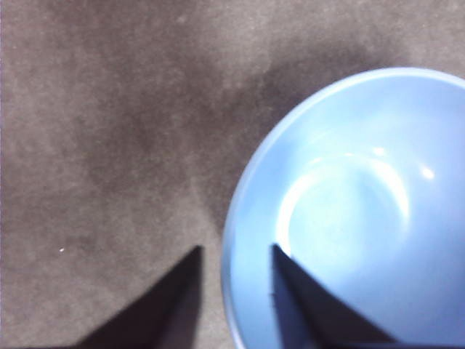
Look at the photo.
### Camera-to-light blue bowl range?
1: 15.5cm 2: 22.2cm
1

